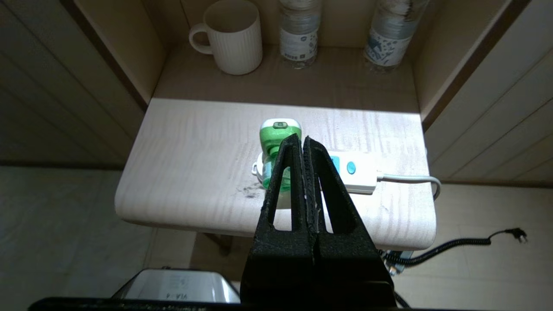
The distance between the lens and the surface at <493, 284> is 1.11 m.
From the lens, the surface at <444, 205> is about 1.27 m away.
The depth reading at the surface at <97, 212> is 1.29 m.
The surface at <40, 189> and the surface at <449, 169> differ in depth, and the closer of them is the surface at <449, 169>.
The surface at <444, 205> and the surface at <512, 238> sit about 0.29 m from each other.
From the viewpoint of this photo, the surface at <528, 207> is 1.24 m away.
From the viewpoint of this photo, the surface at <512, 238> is 1.18 m away.
